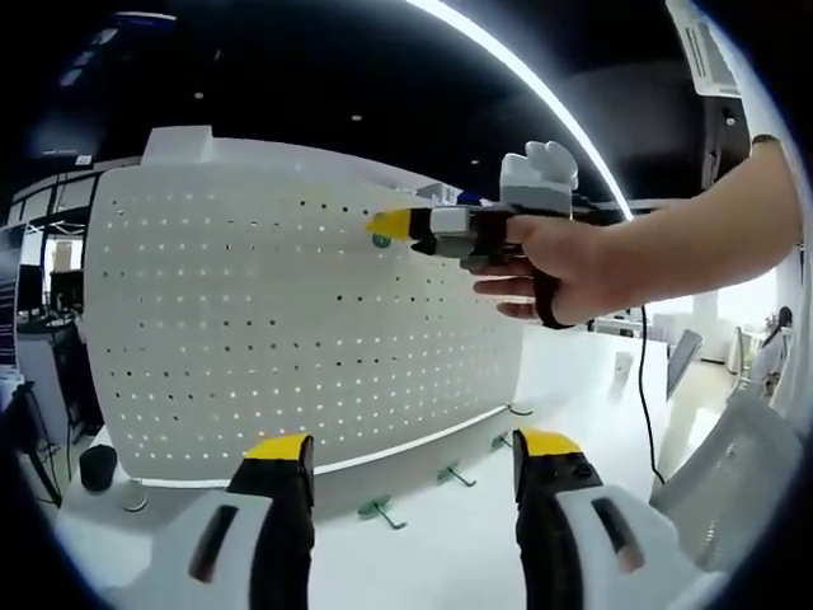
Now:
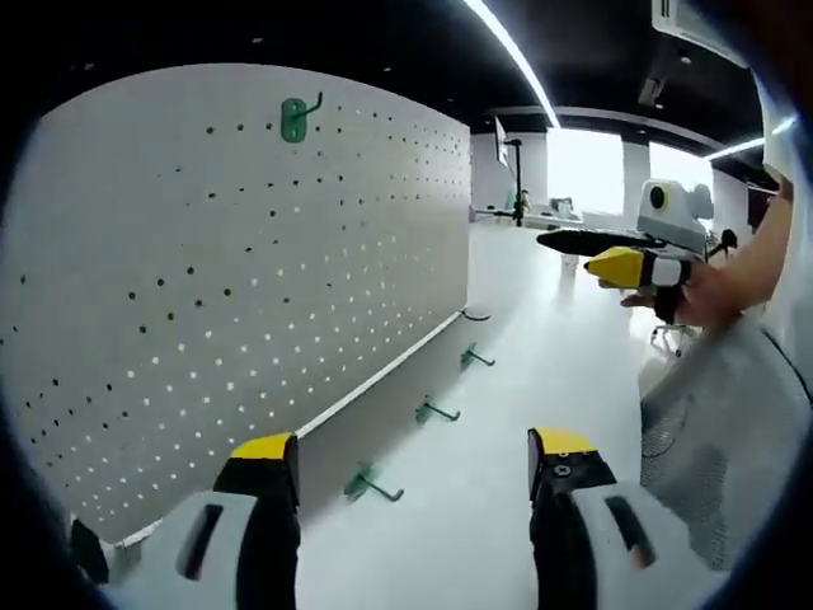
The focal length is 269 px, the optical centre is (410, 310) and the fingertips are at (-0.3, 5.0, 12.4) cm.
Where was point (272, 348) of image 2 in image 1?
[319, 397]
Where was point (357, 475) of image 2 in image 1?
[373, 502]
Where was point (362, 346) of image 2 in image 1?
[396, 417]
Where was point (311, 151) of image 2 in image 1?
[395, 255]
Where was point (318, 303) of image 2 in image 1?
[365, 372]
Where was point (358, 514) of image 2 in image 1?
[364, 531]
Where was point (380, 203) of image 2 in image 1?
[441, 302]
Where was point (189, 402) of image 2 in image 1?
[244, 410]
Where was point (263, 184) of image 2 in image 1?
[352, 275]
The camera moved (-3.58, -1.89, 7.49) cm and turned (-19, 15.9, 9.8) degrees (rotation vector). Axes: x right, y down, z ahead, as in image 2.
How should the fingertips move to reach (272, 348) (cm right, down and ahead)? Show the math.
In image 1: (319, 397)
Lens distortion: too large to triangulate
Depth ≈ 21.8 cm
Right of the camera ≈ -12.4 cm
Down from the camera ≈ 3.5 cm
From the fingertips = (right, down, depth) − fingertips = (-12.4, 3.5, 21.8) − (-0.3, 5.0, 12.4) = (-12.1, -1.5, 9.4) cm
Would the fingertips close on that exact spot? no
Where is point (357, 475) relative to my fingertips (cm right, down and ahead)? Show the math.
In image 1: (373, 502)
Lens distortion: too large to triangulate
Depth ≈ 20.8 cm
Right of the camera ≈ -4.8 cm
Down from the camera ≈ 15.0 cm
From the fingertips = (right, down, depth) − fingertips = (-4.8, 15.0, 20.8) − (-0.3, 5.0, 12.4) = (-4.5, 10.0, 8.4) cm
Would the fingertips close on that exact spot? no
